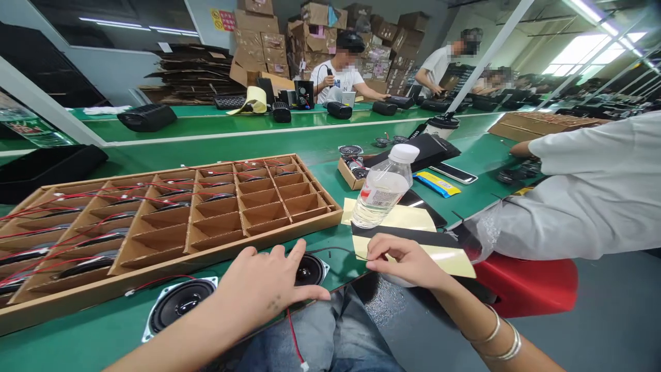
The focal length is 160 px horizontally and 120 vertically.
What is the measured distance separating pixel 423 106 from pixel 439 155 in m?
1.757

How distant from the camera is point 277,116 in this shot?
892 mm

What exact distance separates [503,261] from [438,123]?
0.684m

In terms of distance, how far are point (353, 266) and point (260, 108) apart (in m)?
1.241

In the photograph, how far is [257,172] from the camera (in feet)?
1.269

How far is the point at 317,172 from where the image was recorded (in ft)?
1.635

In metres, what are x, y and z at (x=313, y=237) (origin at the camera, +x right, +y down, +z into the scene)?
(-0.032, 0.133, 0.314)

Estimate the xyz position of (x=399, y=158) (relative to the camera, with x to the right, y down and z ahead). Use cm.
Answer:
(8.9, -4.7, 20.4)

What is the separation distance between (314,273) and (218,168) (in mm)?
357

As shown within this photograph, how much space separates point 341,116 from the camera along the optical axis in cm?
104.7

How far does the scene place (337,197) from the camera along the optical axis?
1.413 ft

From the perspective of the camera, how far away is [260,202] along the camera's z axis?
34.2 centimetres

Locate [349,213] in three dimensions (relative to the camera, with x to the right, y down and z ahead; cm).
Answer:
(4.6, 8.3, 36.8)

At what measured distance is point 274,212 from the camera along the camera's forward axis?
0.321 metres

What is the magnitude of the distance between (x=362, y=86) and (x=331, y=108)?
799 millimetres

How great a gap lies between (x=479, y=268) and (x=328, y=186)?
66.2cm

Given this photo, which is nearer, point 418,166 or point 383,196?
point 383,196

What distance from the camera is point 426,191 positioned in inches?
18.84

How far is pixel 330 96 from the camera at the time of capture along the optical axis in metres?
1.311
